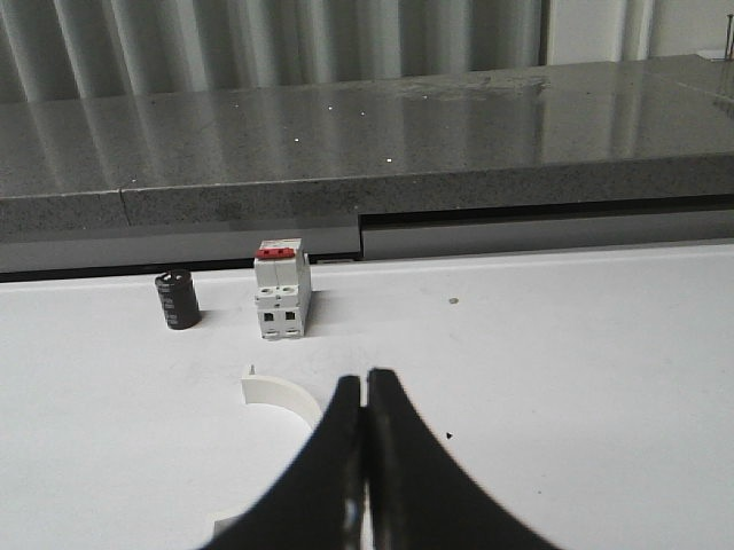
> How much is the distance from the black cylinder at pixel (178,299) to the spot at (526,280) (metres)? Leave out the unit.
0.317
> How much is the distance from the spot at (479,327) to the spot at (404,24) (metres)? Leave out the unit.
0.692
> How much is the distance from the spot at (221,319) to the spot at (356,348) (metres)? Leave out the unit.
0.137
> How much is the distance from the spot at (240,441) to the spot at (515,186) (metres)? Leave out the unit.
0.339
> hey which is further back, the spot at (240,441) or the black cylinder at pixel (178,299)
black cylinder at pixel (178,299)
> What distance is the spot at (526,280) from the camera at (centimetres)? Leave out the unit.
53.3
